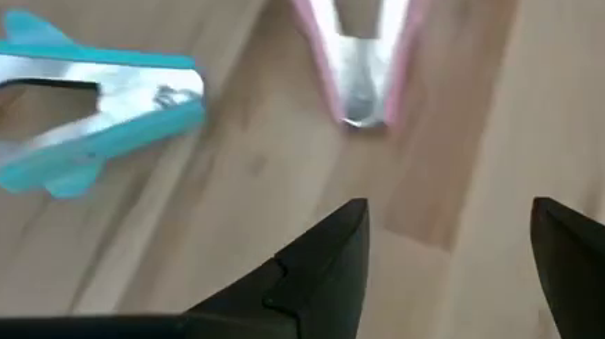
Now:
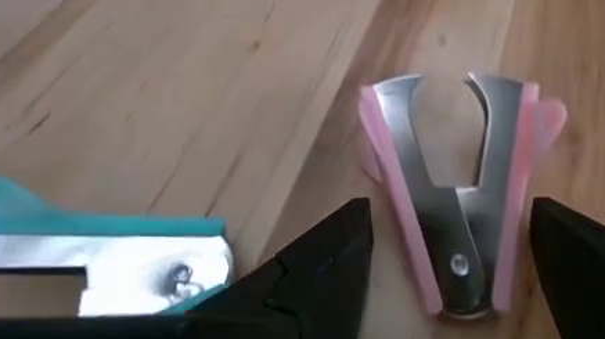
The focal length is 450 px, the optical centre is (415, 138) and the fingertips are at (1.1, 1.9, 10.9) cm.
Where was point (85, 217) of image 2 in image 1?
[98, 51]
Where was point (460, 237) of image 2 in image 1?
[362, 73]
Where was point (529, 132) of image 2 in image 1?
[420, 2]
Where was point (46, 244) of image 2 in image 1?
[71, 66]
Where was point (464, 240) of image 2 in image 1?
[365, 75]
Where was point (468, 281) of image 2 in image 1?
[366, 103]
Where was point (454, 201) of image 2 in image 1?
[358, 47]
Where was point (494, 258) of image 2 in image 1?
[385, 88]
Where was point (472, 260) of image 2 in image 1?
[370, 89]
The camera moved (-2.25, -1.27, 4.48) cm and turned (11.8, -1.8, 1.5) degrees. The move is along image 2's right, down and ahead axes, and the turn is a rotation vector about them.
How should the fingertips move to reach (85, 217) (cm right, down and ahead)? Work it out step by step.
Match in image 1: (98, 51)
Lens distortion: small
With the camera's turn undone = (98, 51) rotated by (-11.8, 1.8, -1.5) degrees = (123, 153)
Shift in y = 153 - 217 = -64 px
Pixels from centre = 153 - 138 = 15 px
Depth = (focal length × move down - pixels from centre × move ahead) / shift = (450 × (-1.27) - 15 × 4.48) / (-64) = (-571.5 - 67.2) / (-64) = -638.7 / (-64) = 10.0 cm
Right of the camera = (x - centre x) × depth / focal length = (85 - 415) × 10.0 / 450 = -7.3 cm
Down from the camera = (y - centre y) × depth / focal length = (217 - 138) × 10.0 / 450 = 1.8 cm
From the fingertips = (right, down, depth) - fingertips = (-7.3, 1.8, 10.0) - (1.1, 1.9, 10.9) = (-8.4, -0.1, -0.9) cm
Is that point where the fingertips would close? no
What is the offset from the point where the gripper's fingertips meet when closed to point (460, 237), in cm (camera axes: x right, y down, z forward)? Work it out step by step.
Match in image 1: (362, 73)
Lens distortion: small
With the camera's turn undone = (362, 73) rotated by (-11.8, 1.8, -1.5) degrees = (376, 167)
Shift in x = 376 - 460 = -84 px
Pixels from centre = 376 - 415 = -39 px
Depth = (focal length × move right - pixels from centre × move ahead) / shift = (450 × (-2.25) - (-39) × 4.48) / (-84) = (-1012.5 - (-174.72)) / (-84) = -837.78 / (-84) = 10.0 cm
Right of the camera = (x - centre x) × depth / focal length = (460 - 415) × 10.0 / 450 = 1.0 cm
Down from the camera = (y - centre y) × depth / focal length = (237 - 138) × 10.0 / 450 = 2.2 cm
From the fingertips = (right, down, depth) - fingertips = (1.0, 2.2, 10.0) - (1.1, 1.9, 10.9) = (-0.1, 0.3, -0.9) cm
Is that point where the fingertips would close? yes
